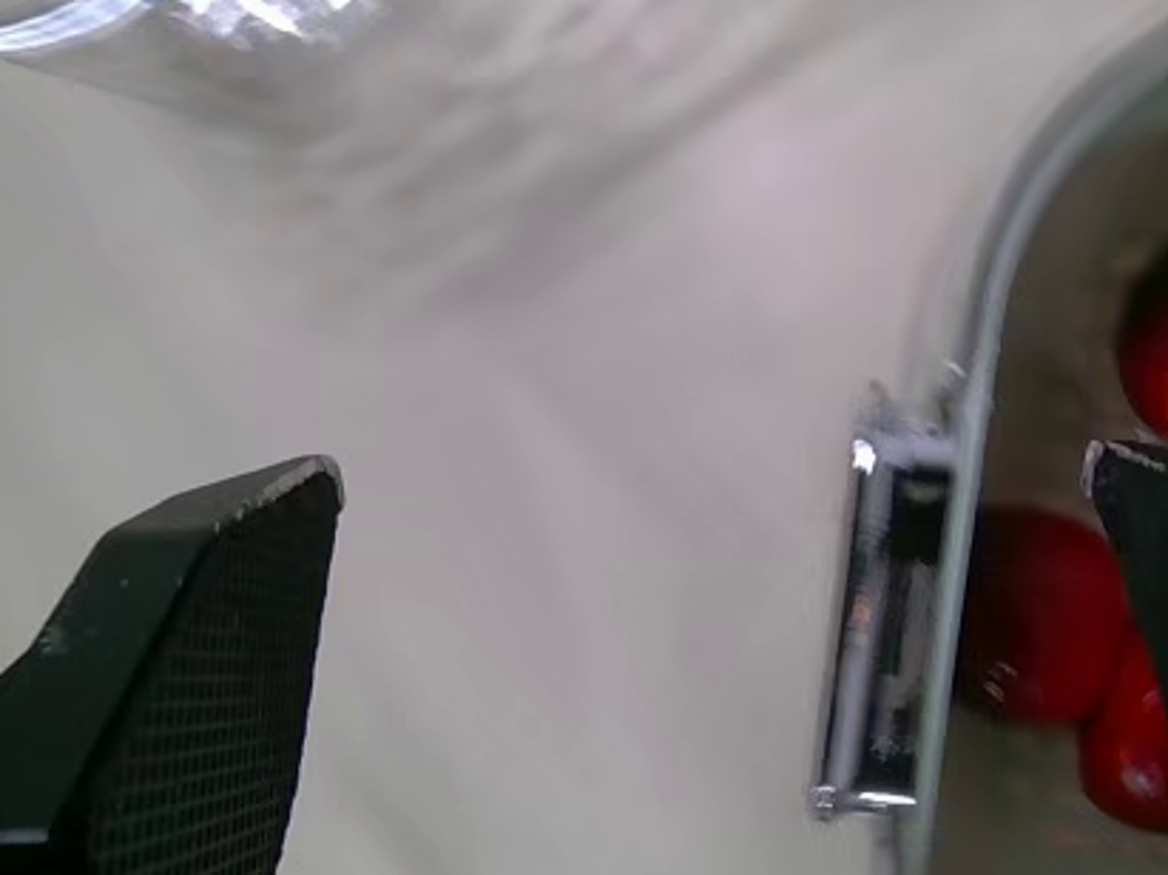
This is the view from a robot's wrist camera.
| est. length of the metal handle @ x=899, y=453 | 46 mm |
